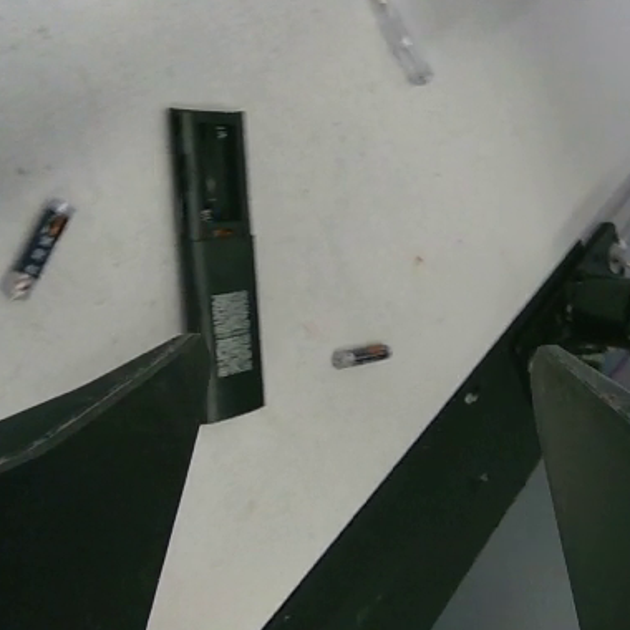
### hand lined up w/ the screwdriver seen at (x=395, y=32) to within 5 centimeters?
no

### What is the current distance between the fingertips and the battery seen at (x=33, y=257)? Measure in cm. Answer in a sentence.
The battery seen at (x=33, y=257) lies roughly 17.5 centimeters from the fingertips.

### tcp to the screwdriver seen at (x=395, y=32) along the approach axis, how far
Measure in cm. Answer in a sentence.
Along the tool axis, the screwdriver seen at (x=395, y=32) sits beyond the tool tip by 29.6 centimeters.

